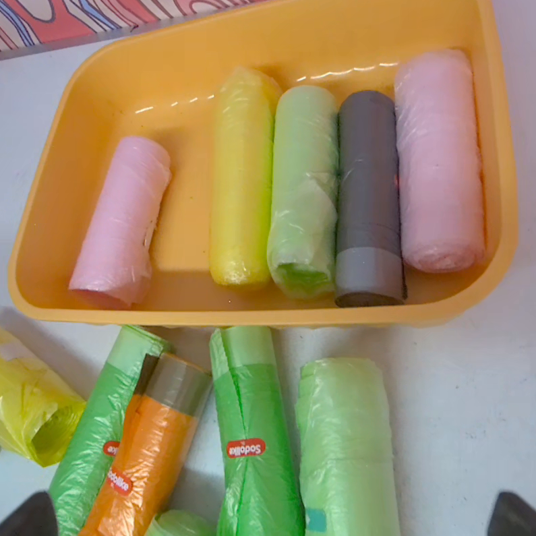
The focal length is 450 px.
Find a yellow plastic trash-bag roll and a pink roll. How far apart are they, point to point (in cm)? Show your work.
Yellow plastic trash-bag roll: at (30, 402), depth ≈ 33.1 cm
Pink roll: at (114, 268), depth ≈ 36.1 cm
Difference across the image ≈ 10.5 cm
Depth difference = 36.1 - 33.1 = 3.0 cm
Distance = sqrt(difference across the image^2 + depth difference^2) = sqrt(10.5^2 + 3.0^2) = 10.9 cm
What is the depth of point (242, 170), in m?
0.34
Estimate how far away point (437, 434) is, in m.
0.28
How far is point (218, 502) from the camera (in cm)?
30.6
